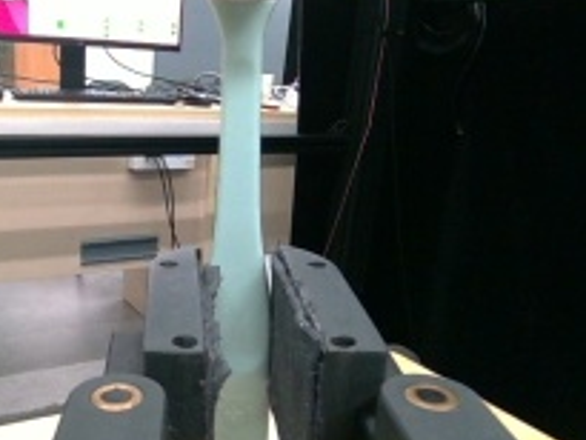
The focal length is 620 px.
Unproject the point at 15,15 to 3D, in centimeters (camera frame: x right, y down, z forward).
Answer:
(-72.7, -54.1, 156.2)

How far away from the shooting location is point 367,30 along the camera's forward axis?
4.621 ft

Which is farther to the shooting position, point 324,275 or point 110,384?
point 324,275

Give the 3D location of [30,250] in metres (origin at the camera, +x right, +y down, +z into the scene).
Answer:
(-0.623, 0.068, 1.389)

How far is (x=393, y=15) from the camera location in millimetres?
1383

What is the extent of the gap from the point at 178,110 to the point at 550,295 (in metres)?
0.91

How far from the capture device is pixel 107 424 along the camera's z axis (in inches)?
2.47

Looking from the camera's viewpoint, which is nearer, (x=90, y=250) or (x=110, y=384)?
(x=110, y=384)

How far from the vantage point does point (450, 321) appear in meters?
1.49

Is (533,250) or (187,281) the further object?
(533,250)

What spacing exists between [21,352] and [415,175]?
1.17m

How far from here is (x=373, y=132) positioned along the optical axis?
1.42 metres

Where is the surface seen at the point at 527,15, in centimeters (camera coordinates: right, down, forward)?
(43.7, -39.0, 132.8)

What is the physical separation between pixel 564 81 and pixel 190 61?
1135 mm

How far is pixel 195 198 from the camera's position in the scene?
160.7 cm

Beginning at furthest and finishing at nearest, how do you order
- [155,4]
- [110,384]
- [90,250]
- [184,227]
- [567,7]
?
1. [155,4]
2. [184,227]
3. [90,250]
4. [567,7]
5. [110,384]

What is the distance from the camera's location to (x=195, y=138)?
1.23 metres

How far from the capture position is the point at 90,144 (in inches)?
44.14

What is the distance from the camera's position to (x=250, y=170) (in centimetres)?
10.9

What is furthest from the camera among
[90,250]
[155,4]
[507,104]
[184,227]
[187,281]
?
[155,4]

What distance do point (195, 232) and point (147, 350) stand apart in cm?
157.9

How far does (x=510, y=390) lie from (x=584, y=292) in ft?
0.85

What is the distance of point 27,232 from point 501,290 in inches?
41.44
